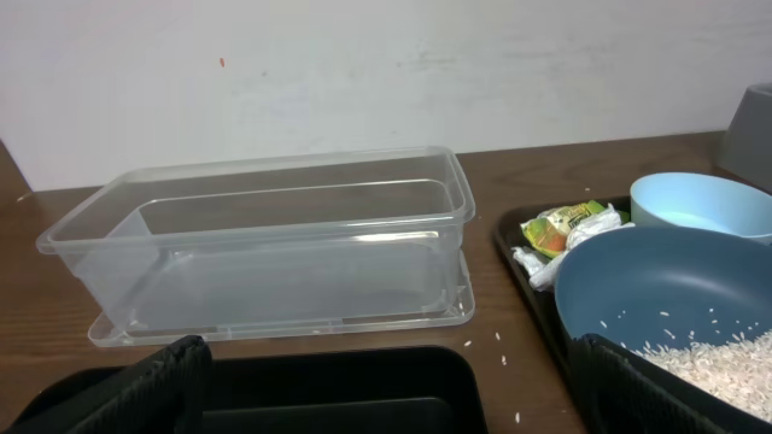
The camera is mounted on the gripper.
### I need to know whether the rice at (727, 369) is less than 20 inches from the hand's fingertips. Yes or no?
Yes.

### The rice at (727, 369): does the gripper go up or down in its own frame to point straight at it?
Down.

